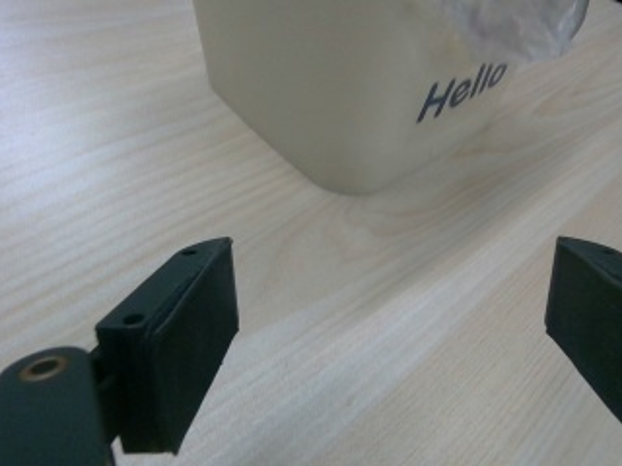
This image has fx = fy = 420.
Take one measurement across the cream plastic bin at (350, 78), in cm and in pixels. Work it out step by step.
Physical span ≈ 15.8 cm
Opposite edges: (222, 97), (498, 97)
Span in pixels = 498 − 222 = 276 px
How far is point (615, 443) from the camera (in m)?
0.157
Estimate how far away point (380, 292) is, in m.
0.184
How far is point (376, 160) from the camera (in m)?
0.199
